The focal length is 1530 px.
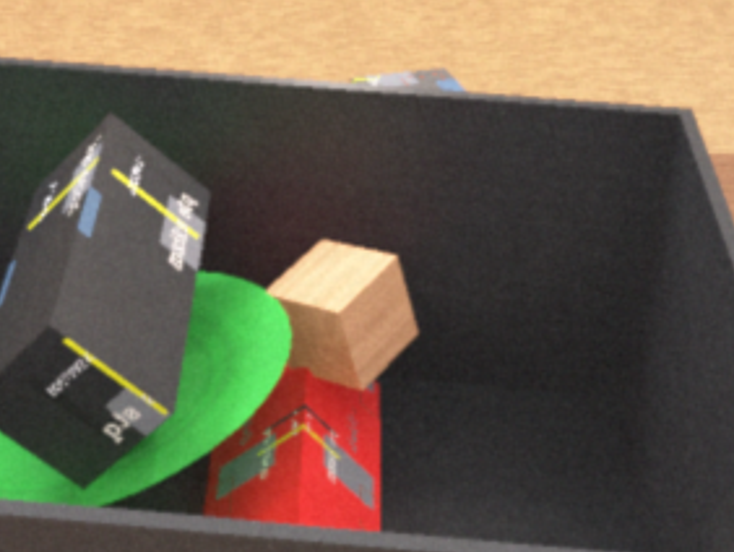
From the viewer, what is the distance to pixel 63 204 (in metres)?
0.815

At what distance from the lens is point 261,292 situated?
34.59 inches

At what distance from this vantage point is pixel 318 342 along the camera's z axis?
87.3 centimetres

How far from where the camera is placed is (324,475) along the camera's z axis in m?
0.838

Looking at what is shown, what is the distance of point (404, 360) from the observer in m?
1.049

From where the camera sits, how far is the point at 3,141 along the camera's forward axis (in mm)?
952

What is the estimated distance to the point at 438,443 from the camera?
3.293 feet

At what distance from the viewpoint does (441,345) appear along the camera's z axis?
1.041 metres

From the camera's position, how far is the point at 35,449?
28.99 inches
